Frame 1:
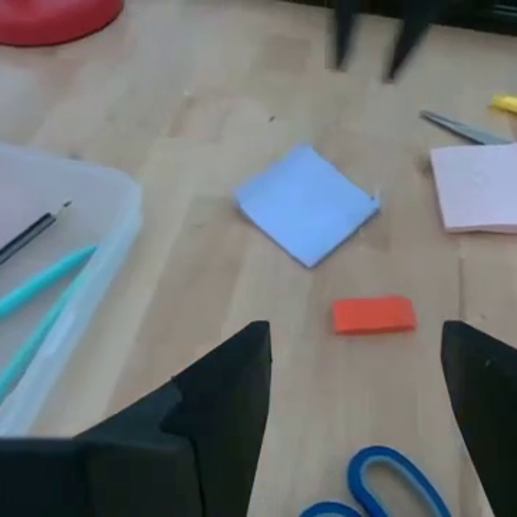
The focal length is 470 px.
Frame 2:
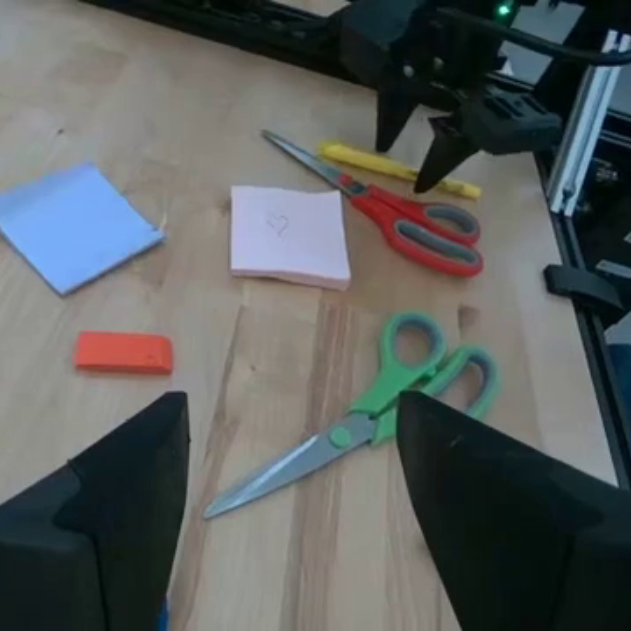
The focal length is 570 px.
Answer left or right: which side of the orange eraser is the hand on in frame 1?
left
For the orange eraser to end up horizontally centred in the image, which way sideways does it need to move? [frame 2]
right
